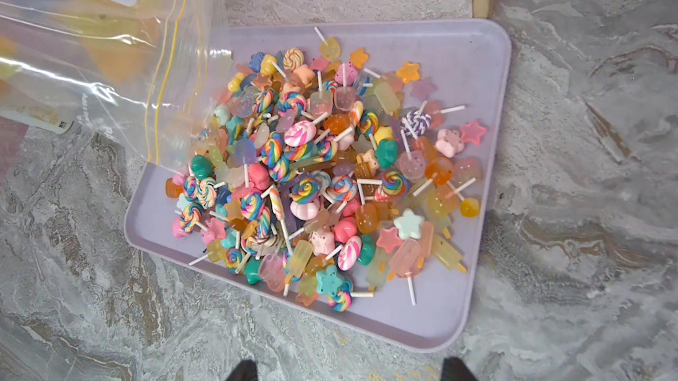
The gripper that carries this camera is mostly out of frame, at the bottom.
Starting from the current fingertip position, how should the arm move in the gripper frame to reach the ziploc bag at (47, 25)? Tell me briefly.
That's 16.7 cm left, 8.0 cm up and 13.9 cm forward.
hand lined up w/ the candies at (322, 173) to within 5 cm? Reply YES or NO.
YES.
Should the TCP slide left or right to align with the tray at (424, 314)? Tell me briefly.
Right, that's it.
How far must the jaws travel forward to reach the level of the candies at (322, 173)? Tell me briefly.
20.5 cm more.
